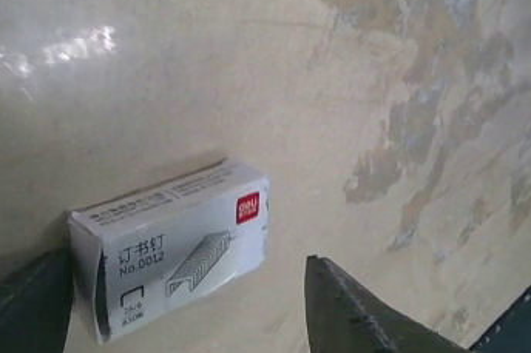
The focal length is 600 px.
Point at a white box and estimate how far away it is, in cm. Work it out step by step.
Pixel: (156, 247)
Endpoints: (153, 187), (191, 299)
Size in the image = √((191 − 153)² + (299 − 187)²) = 118 px
Real size ≈ 3.2 cm
Distance from the camera = focal length × real size / size in the image = 600 × 3.2 / 118 = 16.3 cm
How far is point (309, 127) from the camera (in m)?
0.201
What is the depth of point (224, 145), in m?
0.177
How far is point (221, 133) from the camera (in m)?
0.174
